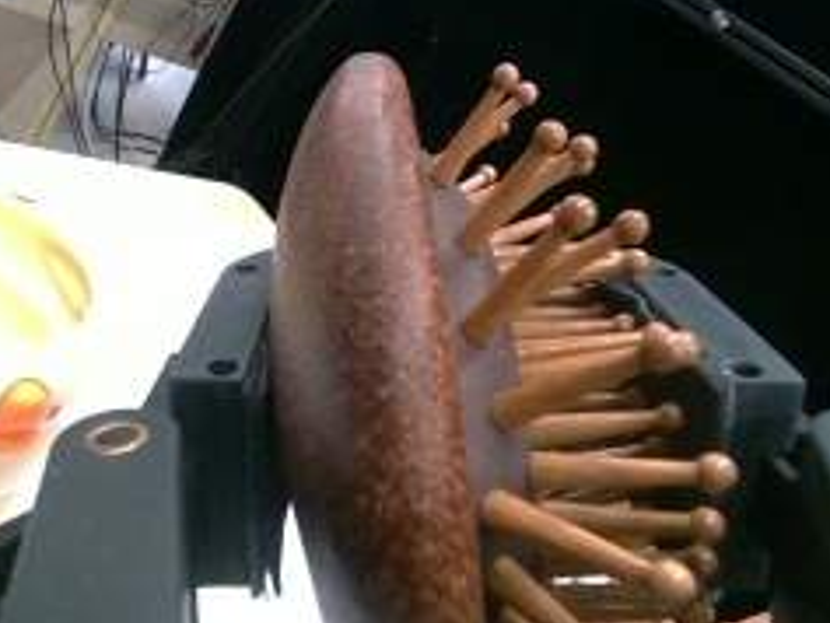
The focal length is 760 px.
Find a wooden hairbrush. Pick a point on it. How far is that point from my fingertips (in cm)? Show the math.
Where the fingertips would meet: at (434, 316), depth ≈ 11.4 cm
Wooden hairbrush: at (506, 568), depth ≈ 7.8 cm
Ahead = object depth - fingertip depth = 7.8 - 11.4 = -3.6 cm
Right of the fingertips ≈ 0.4 cm
Down from the fingertips ≈ 2.4 cm
Straight-line distance = √(ahead² + right² + down²) = √((-3.6)² + 0.4² + 2.4²) = 4.3 cm
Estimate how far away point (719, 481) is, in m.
0.078
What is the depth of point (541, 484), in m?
0.084
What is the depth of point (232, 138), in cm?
151.4
